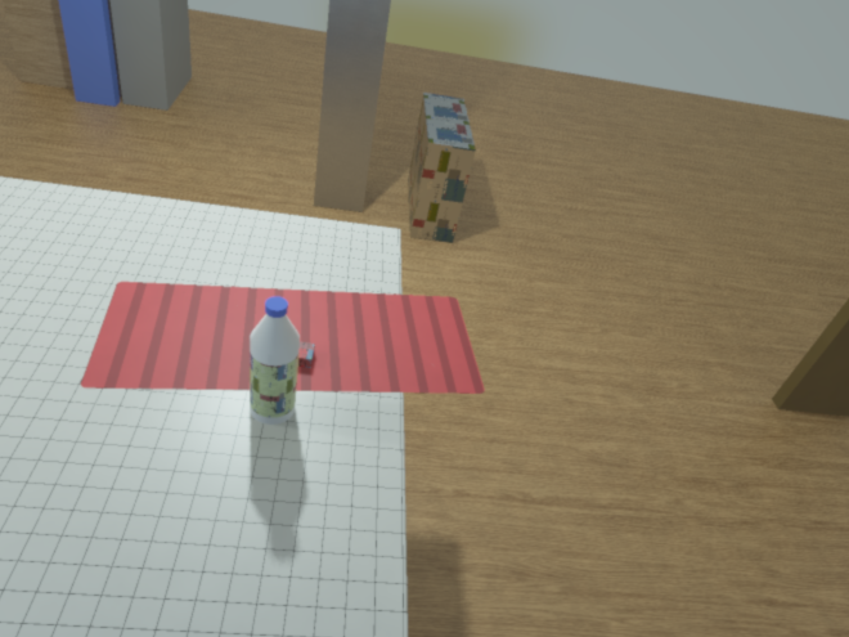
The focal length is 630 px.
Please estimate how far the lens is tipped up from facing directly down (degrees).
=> 51 degrees
